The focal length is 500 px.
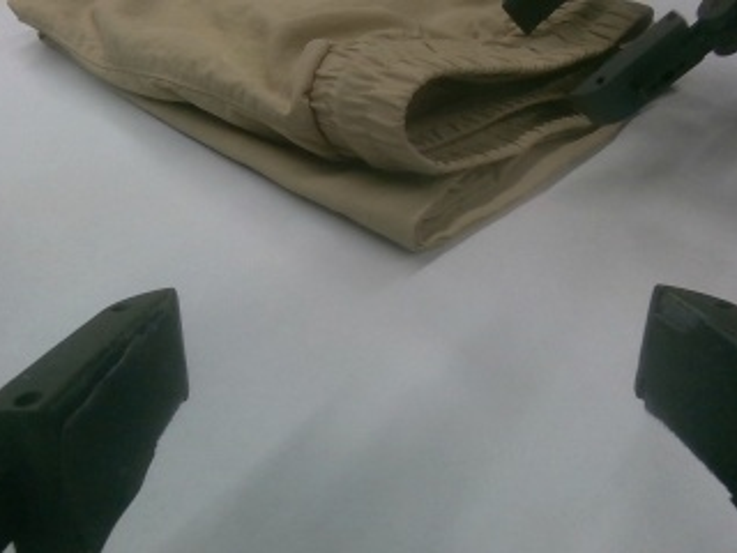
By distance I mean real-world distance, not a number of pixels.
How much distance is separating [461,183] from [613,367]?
0.079 m

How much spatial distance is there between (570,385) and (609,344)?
0.072ft

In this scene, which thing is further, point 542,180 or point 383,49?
point 542,180

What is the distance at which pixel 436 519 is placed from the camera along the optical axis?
12.1 centimetres

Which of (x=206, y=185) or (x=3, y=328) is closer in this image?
(x=3, y=328)

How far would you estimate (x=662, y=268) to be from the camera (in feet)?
0.585

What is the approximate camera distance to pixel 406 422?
0.137m

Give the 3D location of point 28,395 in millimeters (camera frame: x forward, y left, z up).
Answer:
(60, 42, -14)

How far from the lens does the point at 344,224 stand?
0.188m

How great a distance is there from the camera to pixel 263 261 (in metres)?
0.175

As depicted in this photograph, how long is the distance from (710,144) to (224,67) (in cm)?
21.8

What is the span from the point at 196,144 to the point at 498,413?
0.167m

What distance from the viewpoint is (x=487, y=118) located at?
0.190 m

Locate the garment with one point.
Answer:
(335, 79)

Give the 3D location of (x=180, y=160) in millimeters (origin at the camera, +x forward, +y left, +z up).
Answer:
(211, 80, 49)

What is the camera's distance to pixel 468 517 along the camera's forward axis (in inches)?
4.79

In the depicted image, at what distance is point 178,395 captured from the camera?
8.8 cm

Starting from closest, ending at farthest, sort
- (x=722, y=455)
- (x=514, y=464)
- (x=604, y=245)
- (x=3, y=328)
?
(x=722, y=455)
(x=514, y=464)
(x=3, y=328)
(x=604, y=245)
